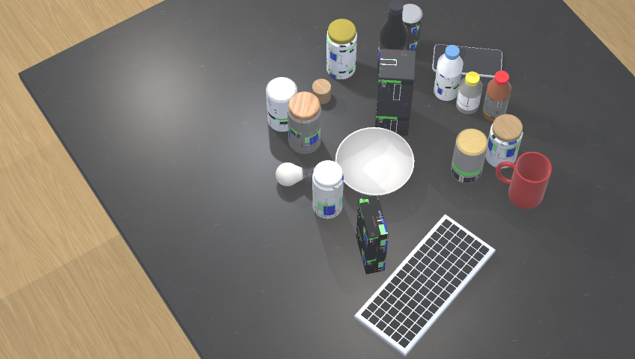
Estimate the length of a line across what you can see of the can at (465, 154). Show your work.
Real size ≈ 6.3 cm
Opposite edges: (454, 152), (484, 158)
Size in pixels = √((484 − 454)² + (158 − 152)²) = 31 px
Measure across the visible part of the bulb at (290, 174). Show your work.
Real size ≈ 7.0 cm
Opposite edges: (275, 172), (308, 178)
Size in pixels = √((308 − 275)² + (178 − 172)²) = 34 px
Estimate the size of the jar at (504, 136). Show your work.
Real size ≈ 11.4 cm
Opposite edges: (498, 164), (510, 114)
Size in pixels = √((510 − 498)² + (164 − 114)²) = 51 px
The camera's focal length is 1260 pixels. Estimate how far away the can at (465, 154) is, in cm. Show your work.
Depth = focal length × real size / size in pixels = 1260 × 6.3 / 31 = 256.1 cm
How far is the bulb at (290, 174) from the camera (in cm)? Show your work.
Depth = focal length × real size / size in pixels = 1260 × 7.0 / 34 = 259.4 cm
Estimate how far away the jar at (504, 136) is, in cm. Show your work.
Depth = focal length × real size / size in pixels = 1260 × 11.4 / 51 = 281.6 cm
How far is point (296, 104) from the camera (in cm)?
259.8
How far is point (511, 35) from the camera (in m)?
2.869
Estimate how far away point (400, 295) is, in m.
2.528
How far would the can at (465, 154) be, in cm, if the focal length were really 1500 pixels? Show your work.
Depth = focal length × real size / size in pixels = 1500 × 6.3 / 31 = 304.8 cm
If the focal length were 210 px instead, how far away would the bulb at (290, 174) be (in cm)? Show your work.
Depth = focal length × real size / size in pixels = 210 × 7.0 / 34 = 43.2 cm
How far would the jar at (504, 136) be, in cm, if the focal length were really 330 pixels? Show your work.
Depth = focal length × real size / size in pixels = 330 × 11.4 / 51 = 73.8 cm
